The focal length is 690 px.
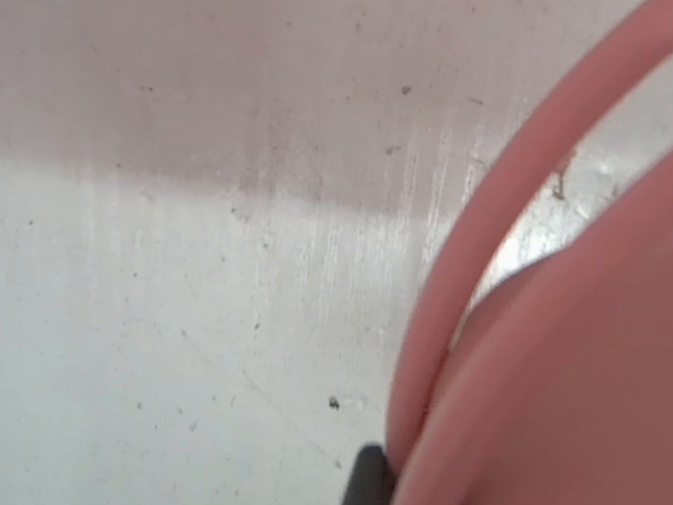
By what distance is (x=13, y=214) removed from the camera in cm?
14.3

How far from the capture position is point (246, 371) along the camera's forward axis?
0.153 m

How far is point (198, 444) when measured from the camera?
163mm

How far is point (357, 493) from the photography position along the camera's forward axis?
9.0cm

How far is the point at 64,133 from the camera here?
133mm

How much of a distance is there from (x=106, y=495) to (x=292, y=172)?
88mm

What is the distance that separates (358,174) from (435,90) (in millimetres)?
21

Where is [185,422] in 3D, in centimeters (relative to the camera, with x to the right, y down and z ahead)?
(-3.1, 3.2, 16.2)

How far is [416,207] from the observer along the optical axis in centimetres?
13.0

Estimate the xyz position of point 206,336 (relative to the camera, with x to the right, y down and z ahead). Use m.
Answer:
(-0.026, 0.014, 0.150)

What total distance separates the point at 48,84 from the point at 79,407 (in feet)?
0.224

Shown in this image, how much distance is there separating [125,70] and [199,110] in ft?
0.048

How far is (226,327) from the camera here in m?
0.148

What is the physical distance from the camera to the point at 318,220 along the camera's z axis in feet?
0.440

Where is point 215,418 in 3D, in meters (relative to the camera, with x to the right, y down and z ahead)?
(-0.025, 0.031, 0.160)

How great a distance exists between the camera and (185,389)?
157mm
